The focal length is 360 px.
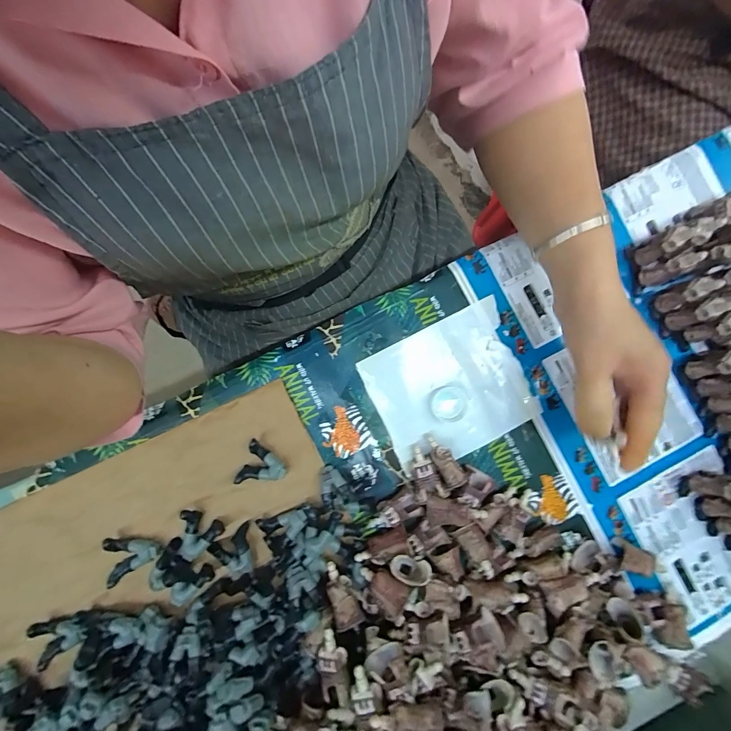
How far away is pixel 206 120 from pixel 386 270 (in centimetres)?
25.5

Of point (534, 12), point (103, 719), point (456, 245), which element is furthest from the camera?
point (456, 245)

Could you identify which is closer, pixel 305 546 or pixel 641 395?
pixel 641 395

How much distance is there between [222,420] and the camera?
0.322 meters

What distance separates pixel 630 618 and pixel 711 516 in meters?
0.124

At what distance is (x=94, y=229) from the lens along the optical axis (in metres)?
0.188

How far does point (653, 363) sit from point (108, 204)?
0.344 meters

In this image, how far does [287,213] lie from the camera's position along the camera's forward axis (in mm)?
226

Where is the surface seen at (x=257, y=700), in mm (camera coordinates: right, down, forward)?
(-84, 259, 277)

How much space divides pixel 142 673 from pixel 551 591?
0.329 meters

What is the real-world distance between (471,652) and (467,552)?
0.221 ft

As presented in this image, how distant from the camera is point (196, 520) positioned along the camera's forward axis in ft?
1.010

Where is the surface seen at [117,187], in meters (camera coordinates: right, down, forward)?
(-0.122, -0.088, 0.176)

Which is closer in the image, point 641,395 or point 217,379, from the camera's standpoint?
point 641,395

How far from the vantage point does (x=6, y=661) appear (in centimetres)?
30.2

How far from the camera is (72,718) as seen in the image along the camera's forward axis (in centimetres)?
27.3

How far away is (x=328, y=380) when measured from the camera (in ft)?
1.081

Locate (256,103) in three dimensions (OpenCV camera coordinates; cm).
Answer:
(-5.2, -12.5, 17.2)

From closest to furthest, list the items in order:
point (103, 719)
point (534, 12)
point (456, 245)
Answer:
1. point (534, 12)
2. point (103, 719)
3. point (456, 245)

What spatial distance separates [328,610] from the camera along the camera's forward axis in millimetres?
300

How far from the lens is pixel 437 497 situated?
310 mm

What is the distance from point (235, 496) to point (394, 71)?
333mm

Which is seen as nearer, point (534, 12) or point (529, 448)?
point (534, 12)
